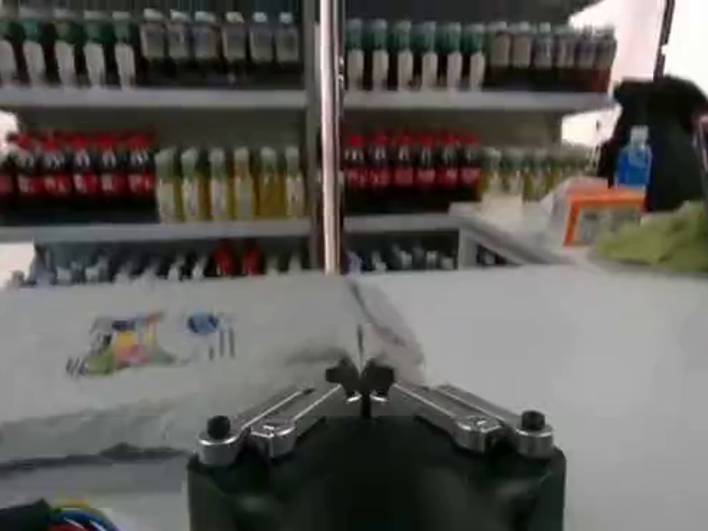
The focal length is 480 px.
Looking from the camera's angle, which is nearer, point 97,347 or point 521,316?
point 97,347

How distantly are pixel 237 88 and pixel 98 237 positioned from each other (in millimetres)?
559

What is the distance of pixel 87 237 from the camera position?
1294 millimetres

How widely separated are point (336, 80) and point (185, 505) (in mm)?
1112

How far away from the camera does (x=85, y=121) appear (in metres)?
1.529

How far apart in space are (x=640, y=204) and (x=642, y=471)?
2.348 ft

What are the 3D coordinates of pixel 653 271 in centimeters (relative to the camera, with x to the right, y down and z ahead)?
(45.8, 1.0, 72.9)

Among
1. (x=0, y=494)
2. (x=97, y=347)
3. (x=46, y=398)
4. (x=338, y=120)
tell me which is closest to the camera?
(x=0, y=494)

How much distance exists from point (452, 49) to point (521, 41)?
214 millimetres

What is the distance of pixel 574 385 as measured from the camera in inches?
15.97

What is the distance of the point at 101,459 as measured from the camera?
30.8cm

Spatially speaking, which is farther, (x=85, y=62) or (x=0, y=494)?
(x=85, y=62)

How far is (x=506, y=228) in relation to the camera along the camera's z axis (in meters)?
1.039

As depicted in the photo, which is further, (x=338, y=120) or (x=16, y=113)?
(x=16, y=113)

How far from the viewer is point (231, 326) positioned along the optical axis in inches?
19.98

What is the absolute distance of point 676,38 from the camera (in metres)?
2.039

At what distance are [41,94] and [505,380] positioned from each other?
1348 millimetres

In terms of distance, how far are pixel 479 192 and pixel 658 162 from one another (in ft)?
1.562

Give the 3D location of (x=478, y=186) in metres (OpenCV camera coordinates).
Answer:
(0.385, -0.244, 1.493)

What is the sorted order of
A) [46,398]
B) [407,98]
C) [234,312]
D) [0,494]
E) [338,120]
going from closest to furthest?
[0,494]
[46,398]
[234,312]
[338,120]
[407,98]

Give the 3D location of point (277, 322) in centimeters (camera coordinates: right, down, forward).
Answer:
(-8.4, 6.3, 52.2)

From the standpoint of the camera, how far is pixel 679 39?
204.6 centimetres

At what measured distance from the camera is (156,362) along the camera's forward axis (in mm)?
431
